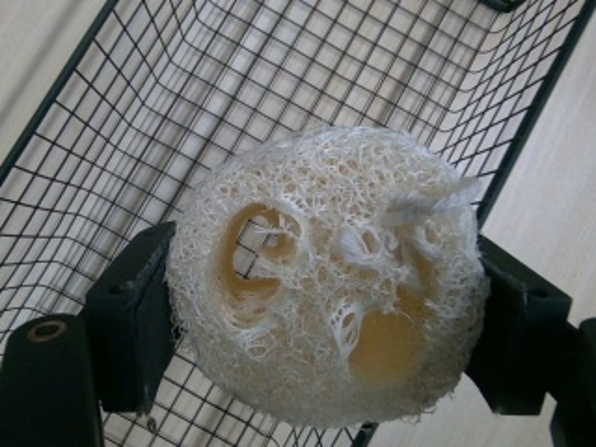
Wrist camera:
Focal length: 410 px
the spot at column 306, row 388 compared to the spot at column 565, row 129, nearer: The spot at column 306, row 388
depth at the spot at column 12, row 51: 0.198 m
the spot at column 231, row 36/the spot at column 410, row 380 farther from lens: The spot at column 231, row 36
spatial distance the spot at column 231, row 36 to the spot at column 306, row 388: 0.196 m
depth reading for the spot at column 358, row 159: 0.065 m
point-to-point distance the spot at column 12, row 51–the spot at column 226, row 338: 0.218 m
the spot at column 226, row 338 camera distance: 0.067 m
